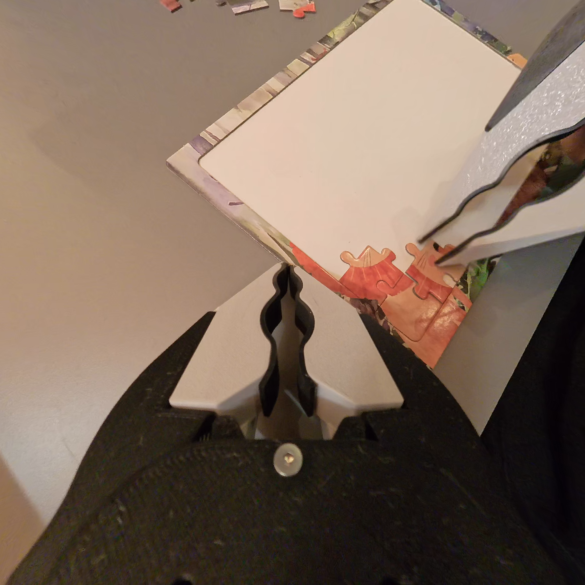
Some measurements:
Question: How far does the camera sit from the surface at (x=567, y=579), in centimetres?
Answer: 12.9

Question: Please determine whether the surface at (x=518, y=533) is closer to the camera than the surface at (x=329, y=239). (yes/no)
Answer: Yes

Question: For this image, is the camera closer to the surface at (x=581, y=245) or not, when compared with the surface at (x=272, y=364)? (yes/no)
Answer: No

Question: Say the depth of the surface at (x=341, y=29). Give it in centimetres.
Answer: 21.2

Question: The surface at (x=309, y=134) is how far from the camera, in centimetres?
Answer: 18.4

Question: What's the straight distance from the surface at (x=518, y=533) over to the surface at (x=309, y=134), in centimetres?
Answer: 21.6

